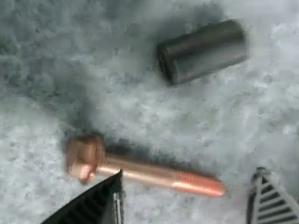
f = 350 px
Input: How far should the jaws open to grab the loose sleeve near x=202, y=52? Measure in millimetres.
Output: 18 mm
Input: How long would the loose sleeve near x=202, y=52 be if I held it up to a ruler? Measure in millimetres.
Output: 36 mm
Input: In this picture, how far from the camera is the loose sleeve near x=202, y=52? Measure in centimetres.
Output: 13.5 cm
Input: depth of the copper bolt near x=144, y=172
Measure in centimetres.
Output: 14.6 cm
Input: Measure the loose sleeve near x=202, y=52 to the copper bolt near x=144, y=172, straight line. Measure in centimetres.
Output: 5.4 cm
